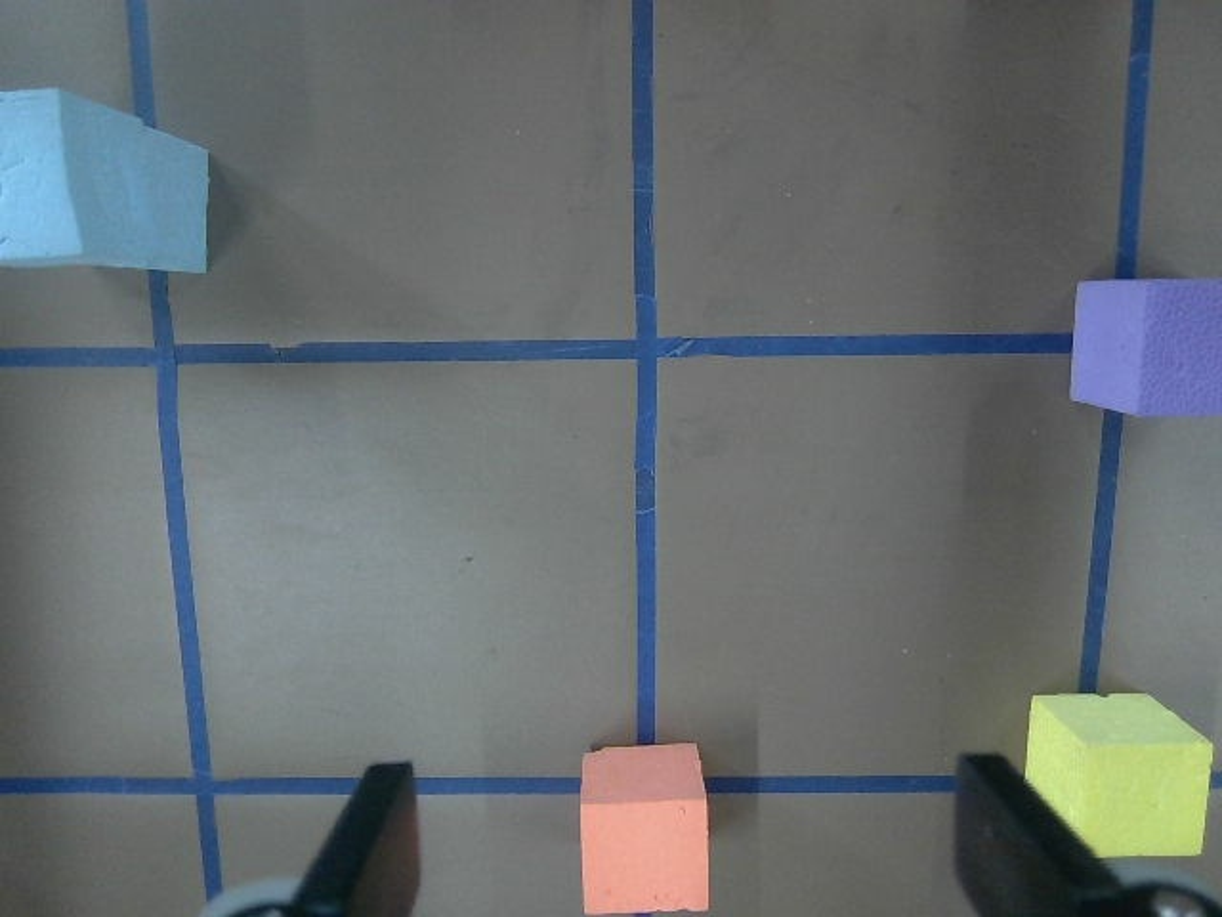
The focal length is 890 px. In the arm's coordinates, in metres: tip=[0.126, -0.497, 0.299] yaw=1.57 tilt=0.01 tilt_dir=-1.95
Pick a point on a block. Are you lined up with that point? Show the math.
Block: at (642, 793)
Spot straight below the gripper: (648, 508)
Offset right in the picture ≈ -0.005 m
Offset up in the picture ≈ -0.134 m
Picture right, in the arm's axes = (cos(yaw), sin(yaw)) = (cos(1.57), sin(1.57)) = (0.001, 1.000)
Picture up, in the arm's axes = (-sin(yaw), cos(yaw)) = (-1.000, 0.001)
Move = offset right × picture right + offset up × picture up = -0.005 × (0.001, 1.000) + (-0.134) × (-1.000, 0.001) = (0.134, -0.005) m
Target = tip + move = (0.126, -0.497) + (0.134, -0.005) = (0.260, -0.502) m
Distance to move = √(0.134² + (-0.005)²) = 0.134 m
Lined up (within 0.02 m)? 0.134 ≥ 0.02, so no
